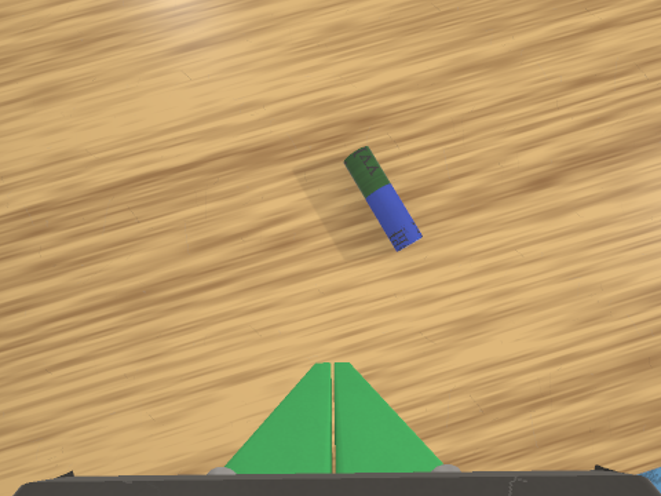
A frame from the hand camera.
The z-distance from the camera to point (19, 156) is 25.1 cm.
From the look of it, the battery at pixel (382, 199) is 23.2 cm from the camera.
Relative to the camera, point (529, 320) sits at a depth of 24.3 cm.
The scene depth at point (433, 332) is 24.1 cm.
From the look of it, point (112, 234) is 24.6 cm from the camera.
The distance between the lens and point (616, 318) is 24.3 cm.
The actual distance between point (19, 156) and the battery at pixel (382, 199) is close to 23.2 cm.
